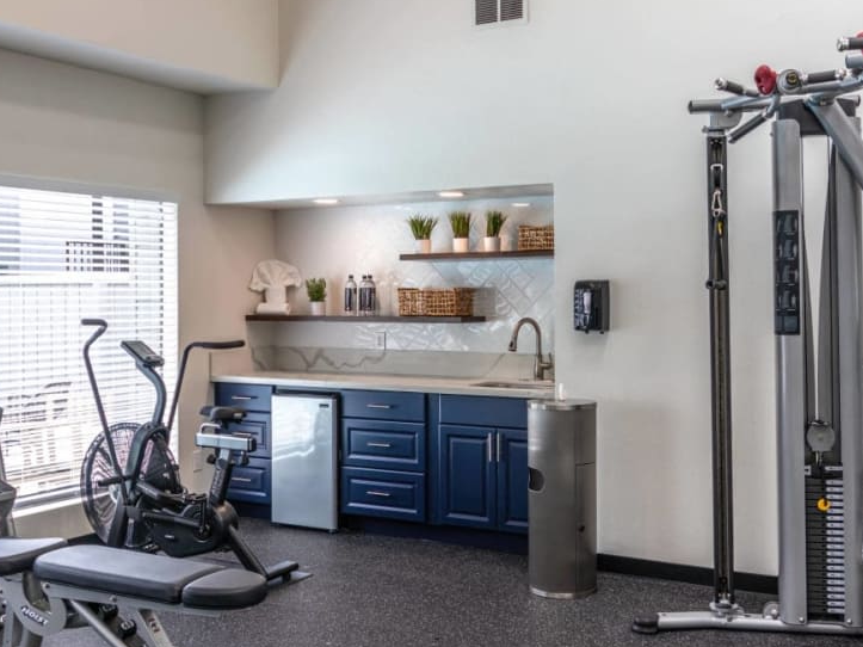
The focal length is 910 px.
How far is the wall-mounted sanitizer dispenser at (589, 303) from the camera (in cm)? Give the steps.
Endpoints: (591, 279), (591, 333)
Actual size ~ 26.8 cm
Size in pixels = 333 - 279 = 54 px
Distance from the camera = focal length * actual size / size in pixels = 910 * 26.8 / 54 = 451.6 cm
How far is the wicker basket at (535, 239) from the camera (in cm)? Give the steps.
Endpoints: (516, 238), (554, 238)
Actual size ~ 22.0 cm
Size in pixels = 554 - 516 = 38 px
Distance from the camera = focal length * actual size / size in pixels = 910 * 22.0 / 38 = 526.8 cm
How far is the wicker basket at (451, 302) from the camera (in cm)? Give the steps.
Endpoints: (423, 302), (474, 302)
Actual size ~ 31.6 cm
Size in pixels = 474 - 423 = 51 px
Distance from the camera = focal length * actual size / size in pixels = 910 * 31.6 / 51 = 563.8 cm
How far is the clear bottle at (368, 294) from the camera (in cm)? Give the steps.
Endpoints: (369, 274), (368, 314)
Actual size ~ 26.7 cm
Size in pixels = sqrt((369 - 368)**2 + (314 - 274)**2) = 40 px
Distance from the camera = focal length * actual size / size in pixels = 910 * 26.7 / 40 = 607.4 cm
